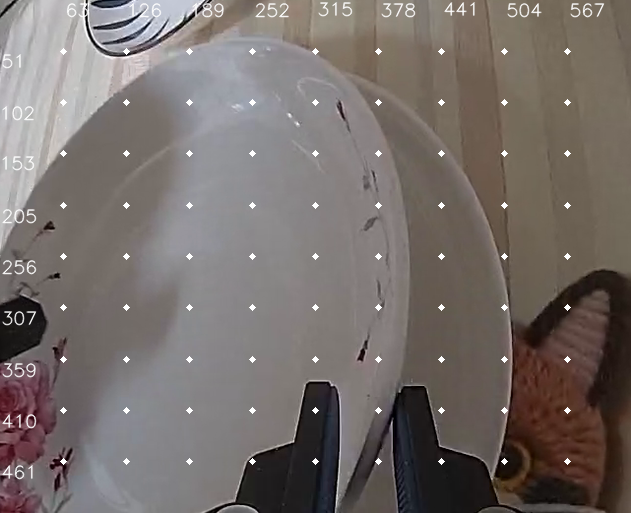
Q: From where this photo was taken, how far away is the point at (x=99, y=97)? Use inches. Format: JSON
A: {"result_in": 13.6}
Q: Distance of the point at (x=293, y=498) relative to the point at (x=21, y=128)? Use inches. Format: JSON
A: {"result_in": 16.6}
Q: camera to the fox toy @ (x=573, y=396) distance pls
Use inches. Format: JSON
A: {"result_in": 5.8}
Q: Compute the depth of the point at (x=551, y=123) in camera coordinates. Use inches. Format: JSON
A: {"result_in": 6.6}
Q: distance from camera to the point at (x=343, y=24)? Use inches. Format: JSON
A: {"result_in": 9.1}
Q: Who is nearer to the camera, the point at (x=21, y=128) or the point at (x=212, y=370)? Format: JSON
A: {"result": "point at (x=212, y=370)"}
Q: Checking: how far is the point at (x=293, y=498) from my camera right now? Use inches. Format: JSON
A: {"result_in": 3.5}
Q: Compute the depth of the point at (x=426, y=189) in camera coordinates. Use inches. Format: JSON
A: {"result_in": 5.8}
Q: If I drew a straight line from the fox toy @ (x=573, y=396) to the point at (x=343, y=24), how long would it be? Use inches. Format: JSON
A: {"result_in": 6.5}
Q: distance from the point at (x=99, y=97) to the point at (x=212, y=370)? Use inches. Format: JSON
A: {"result_in": 8.9}
